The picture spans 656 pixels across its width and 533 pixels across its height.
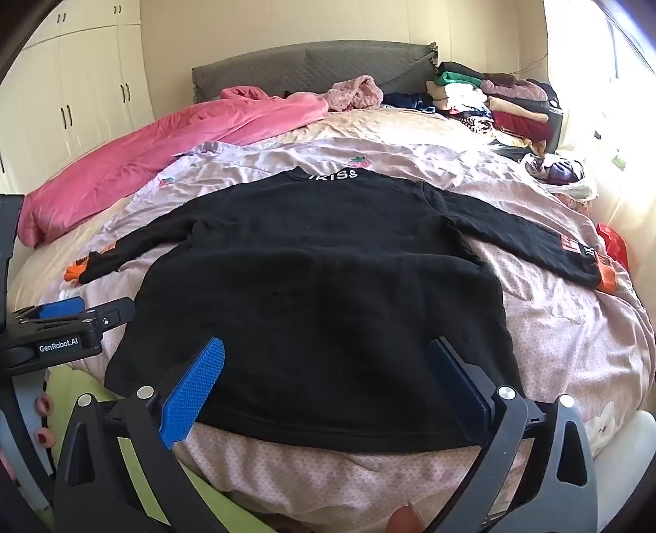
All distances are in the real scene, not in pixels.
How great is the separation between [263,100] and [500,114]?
1499 mm

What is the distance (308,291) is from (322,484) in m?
0.18

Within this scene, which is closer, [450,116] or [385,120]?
[385,120]

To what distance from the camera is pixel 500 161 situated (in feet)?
1.83

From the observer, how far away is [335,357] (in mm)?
199

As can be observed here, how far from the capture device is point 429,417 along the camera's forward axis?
15.7cm

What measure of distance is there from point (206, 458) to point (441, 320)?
0.24m

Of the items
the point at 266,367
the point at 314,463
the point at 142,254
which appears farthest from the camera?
the point at 142,254

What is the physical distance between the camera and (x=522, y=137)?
3.727 feet

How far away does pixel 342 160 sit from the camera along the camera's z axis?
1.804ft

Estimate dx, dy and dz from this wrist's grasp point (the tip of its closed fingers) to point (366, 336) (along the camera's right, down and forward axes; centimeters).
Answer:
(3.4, 2.0, 7.7)

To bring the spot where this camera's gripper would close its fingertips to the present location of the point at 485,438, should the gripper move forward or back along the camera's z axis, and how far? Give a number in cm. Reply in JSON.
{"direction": "back", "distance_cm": 7.7}

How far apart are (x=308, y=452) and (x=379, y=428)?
5.8 centimetres

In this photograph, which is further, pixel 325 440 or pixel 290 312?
pixel 290 312

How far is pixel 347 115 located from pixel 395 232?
4.049ft

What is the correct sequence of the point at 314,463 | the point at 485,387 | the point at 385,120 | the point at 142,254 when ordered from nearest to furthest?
1. the point at 485,387
2. the point at 314,463
3. the point at 142,254
4. the point at 385,120

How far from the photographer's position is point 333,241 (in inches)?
12.35

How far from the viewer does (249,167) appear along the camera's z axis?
0.55 m

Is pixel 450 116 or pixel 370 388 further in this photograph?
pixel 450 116

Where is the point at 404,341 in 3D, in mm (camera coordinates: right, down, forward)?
(67, 62, 201)

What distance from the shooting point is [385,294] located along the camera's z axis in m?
0.23

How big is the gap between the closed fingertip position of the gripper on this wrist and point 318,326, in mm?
93

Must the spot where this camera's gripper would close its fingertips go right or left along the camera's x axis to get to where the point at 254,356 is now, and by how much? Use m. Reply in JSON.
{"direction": "left", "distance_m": 0.063}

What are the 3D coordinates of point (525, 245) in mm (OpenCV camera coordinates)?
(287, -34, 277)

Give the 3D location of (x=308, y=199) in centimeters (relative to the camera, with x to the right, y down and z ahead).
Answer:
(-2.8, -11.4, 40.4)

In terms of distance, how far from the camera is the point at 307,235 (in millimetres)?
328

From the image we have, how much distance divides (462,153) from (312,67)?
67.93 inches
